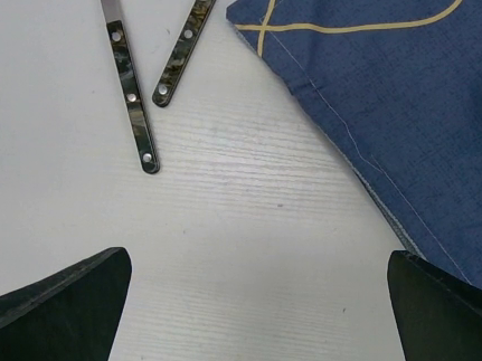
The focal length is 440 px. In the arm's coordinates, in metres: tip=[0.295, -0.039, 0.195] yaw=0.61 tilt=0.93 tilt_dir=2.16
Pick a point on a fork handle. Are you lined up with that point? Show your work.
Fork handle: at (116, 32)
Going straight down, the gripper lands at: (260, 241)
Gap right in the picture ≈ -0.108 m
Gap up in the picture ≈ 0.153 m
Picture right, in the arm's axes = (cos(yaw), sin(yaw)) = (cos(0.61), sin(0.61)) = (0.820, 0.573)
Picture up, in the arm's axes = (-sin(yaw), cos(yaw)) = (-0.573, 0.820)
Move = gap right · picture right + gap up · picture up = -0.108 · (0.820, 0.573) + 0.153 · (-0.573, 0.820) = (-0.176, 0.064) m
Target = tip + move = (0.295, -0.039) + (-0.176, 0.064) = (0.119, 0.025) m
Distance to move = √((-0.176)² + 0.064²) = 0.187 m
Lined up (within 0.02 m)? 0.187 ≥ 0.02, so no
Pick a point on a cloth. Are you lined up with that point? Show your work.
Cloth: at (395, 34)
Going straight down, the gripper lands at: (260, 241)
Gap right in the picture ≈ 0.099 m
Gap up in the picture ≈ 0.156 m
Picture right, in the arm's axes = (cos(yaw), sin(yaw)) = (cos(0.61), sin(0.61)) = (0.820, 0.573)
Picture up, in the arm's axes = (-sin(yaw), cos(yaw)) = (-0.573, 0.820)
Move = gap right · picture right + gap up · picture up = 0.099 · (0.820, 0.573) + 0.156 · (-0.573, 0.820) = (-0.008, 0.185) m
Target = tip + move = (0.295, -0.039) + (-0.008, 0.185) = (0.287, 0.146) m
Distance to move = √((-0.008)² + 0.185²) = 0.185 m
Lined up (within 0.02 m)? 0.185 ≥ 0.02, so no
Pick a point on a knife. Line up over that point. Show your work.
Knife: at (181, 50)
Going straight down, the gripper lands at: (260, 241)
Gap right in the picture ≈ -0.060 m
Gap up in the picture ≈ 0.142 m
Picture right, in the arm's axes = (cos(yaw), sin(yaw)) = (cos(0.61), sin(0.61)) = (0.820, 0.573)
Picture up, in the arm's axes = (-sin(yaw), cos(yaw)) = (-0.573, 0.820)
Move = gap right · picture right + gap up · picture up = -0.060 · (0.820, 0.573) + 0.142 · (-0.573, 0.820) = (-0.131, 0.082) m
Target = tip + move = (0.295, -0.039) + (-0.131, 0.082) = (0.164, 0.043) m
Distance to move = √((-0.131)² + 0.082²) = 0.155 m
Lined up to begin with (within 0.02 m)? 0.155 ≥ 0.02, so no
